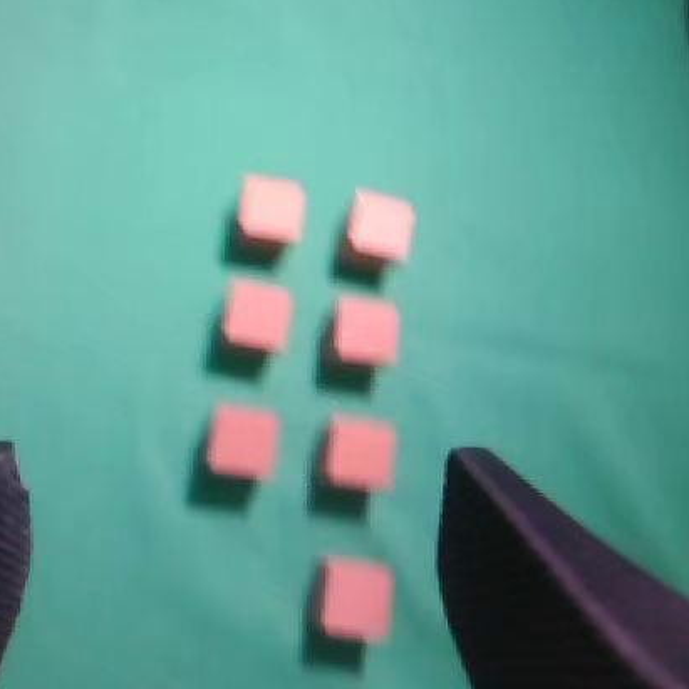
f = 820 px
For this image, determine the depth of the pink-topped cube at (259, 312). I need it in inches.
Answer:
about 15.8 in
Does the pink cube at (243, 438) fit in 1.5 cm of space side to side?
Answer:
no
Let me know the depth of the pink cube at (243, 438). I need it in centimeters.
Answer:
about 37.8 cm
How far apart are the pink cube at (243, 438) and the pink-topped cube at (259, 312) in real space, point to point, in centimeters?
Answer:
about 6.1 cm
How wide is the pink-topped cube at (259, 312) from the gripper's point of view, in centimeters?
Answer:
about 3.2 cm
